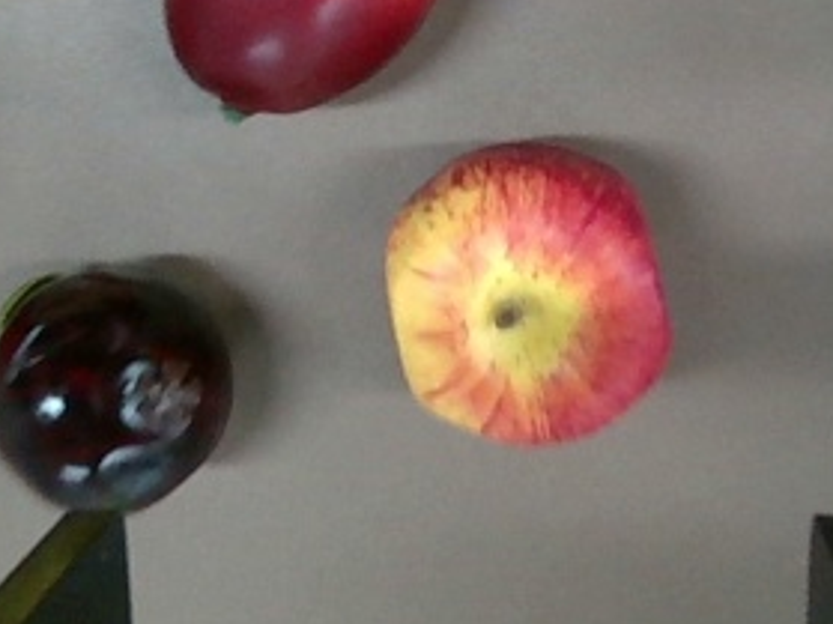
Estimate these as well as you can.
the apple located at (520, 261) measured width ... 6.1 cm
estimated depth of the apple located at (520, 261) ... 25.8 cm
